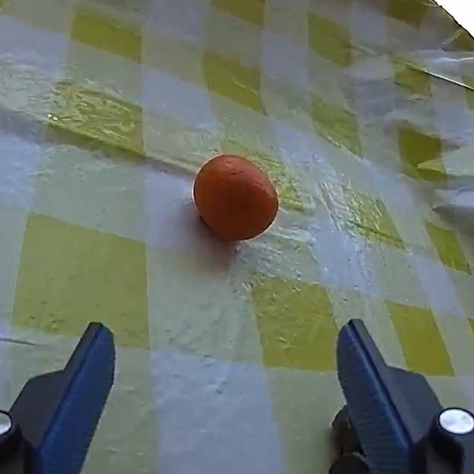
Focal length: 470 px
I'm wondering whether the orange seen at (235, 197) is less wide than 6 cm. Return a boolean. True
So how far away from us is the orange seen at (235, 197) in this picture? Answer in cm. 23.0 cm
